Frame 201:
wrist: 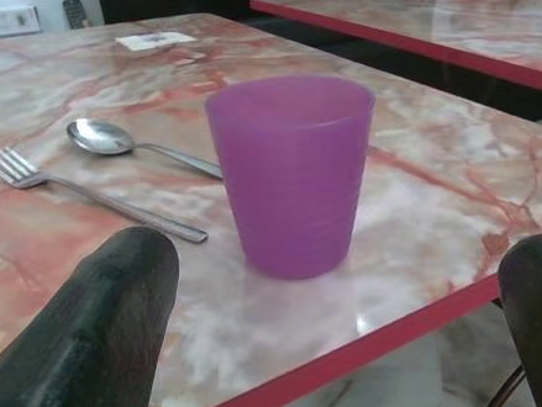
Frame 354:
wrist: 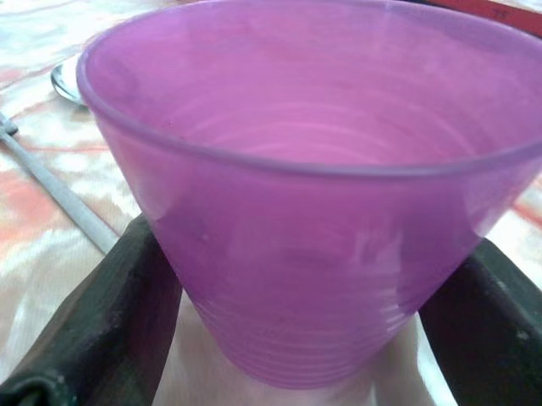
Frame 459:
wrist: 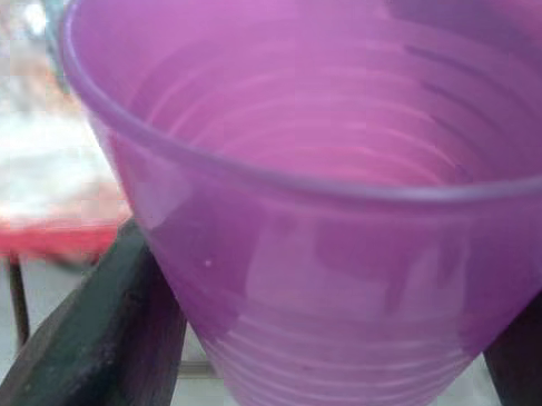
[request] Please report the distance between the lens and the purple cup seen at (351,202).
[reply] About 4.2 cm
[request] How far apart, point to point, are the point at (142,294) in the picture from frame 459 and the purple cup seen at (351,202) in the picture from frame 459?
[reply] About 3.7 cm
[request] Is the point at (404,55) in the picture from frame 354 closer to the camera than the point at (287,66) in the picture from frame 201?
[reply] Yes
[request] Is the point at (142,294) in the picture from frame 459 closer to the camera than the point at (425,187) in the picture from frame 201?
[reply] Yes
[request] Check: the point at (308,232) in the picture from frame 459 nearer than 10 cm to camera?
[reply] Yes
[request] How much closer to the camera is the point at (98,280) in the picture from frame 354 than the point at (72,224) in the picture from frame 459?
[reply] 15.8 cm
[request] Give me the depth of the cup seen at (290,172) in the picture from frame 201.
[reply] About 20.1 cm
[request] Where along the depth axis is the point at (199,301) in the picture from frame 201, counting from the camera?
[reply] About 23.0 cm
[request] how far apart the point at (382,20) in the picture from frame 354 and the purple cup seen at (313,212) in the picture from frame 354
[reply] About 5.7 cm
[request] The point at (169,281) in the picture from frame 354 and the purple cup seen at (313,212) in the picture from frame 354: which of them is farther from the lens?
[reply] The point at (169,281) in the picture from frame 354
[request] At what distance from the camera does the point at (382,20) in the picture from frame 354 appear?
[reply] About 7.8 cm
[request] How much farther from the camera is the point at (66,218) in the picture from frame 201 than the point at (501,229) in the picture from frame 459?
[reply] 26.1 cm
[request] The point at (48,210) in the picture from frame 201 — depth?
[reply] About 31.5 cm
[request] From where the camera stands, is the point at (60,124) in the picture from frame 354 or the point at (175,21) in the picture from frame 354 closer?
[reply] The point at (175,21) in the picture from frame 354
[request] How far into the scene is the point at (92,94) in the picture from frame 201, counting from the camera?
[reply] About 53.1 cm
